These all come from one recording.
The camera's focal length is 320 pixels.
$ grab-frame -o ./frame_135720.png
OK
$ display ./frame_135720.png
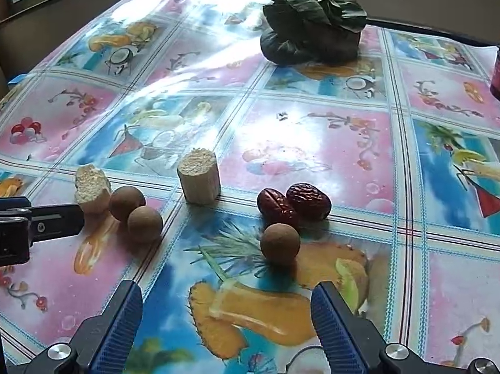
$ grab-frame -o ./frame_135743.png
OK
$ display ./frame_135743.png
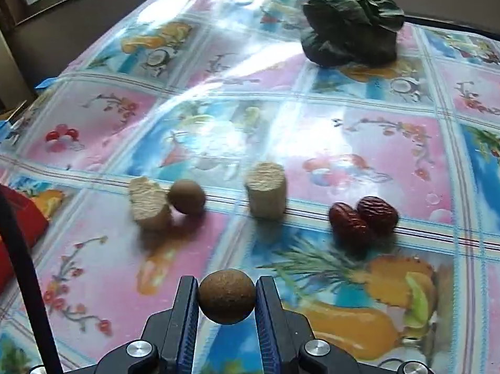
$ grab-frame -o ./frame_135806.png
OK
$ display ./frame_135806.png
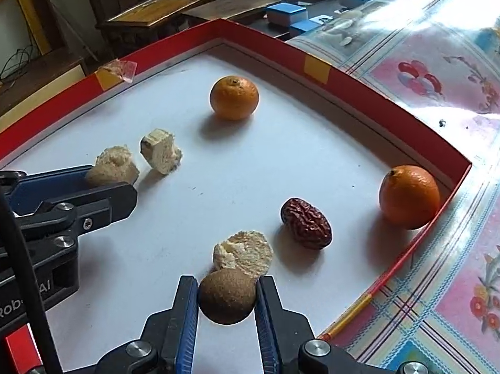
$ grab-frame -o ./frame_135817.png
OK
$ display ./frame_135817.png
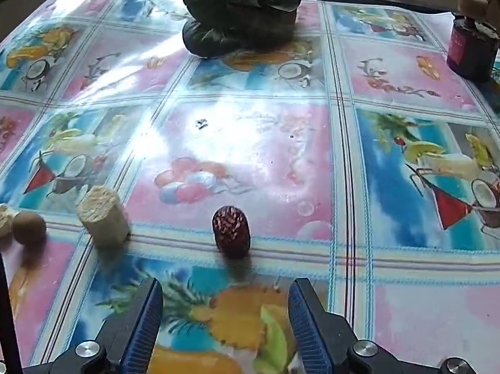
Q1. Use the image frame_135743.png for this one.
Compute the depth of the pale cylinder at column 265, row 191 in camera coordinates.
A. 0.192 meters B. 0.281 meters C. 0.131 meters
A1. A

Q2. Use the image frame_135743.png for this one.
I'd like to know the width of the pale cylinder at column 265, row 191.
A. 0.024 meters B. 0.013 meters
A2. A

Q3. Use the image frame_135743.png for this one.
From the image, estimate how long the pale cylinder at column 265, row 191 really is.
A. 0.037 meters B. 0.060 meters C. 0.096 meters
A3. A

